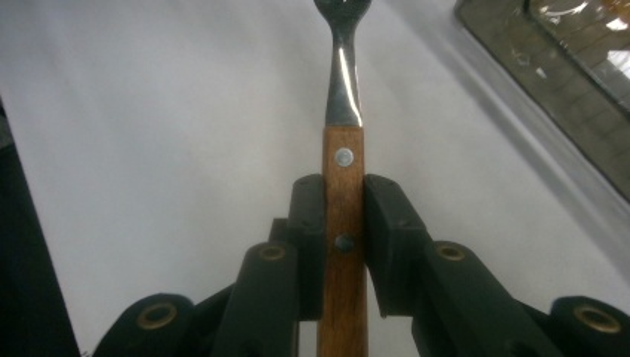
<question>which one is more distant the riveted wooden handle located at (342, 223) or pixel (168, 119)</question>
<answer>pixel (168, 119)</answer>
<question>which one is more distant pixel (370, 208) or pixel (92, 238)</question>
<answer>pixel (92, 238)</answer>
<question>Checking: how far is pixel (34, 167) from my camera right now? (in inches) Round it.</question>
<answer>6</answer>
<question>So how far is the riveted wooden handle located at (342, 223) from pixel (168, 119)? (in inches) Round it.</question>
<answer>5</answer>
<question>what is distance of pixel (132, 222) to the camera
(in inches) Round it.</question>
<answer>6</answer>
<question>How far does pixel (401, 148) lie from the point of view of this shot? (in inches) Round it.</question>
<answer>6</answer>
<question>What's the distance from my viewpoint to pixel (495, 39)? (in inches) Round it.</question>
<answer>6</answer>
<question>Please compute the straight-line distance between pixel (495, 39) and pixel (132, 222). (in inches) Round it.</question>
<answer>8</answer>
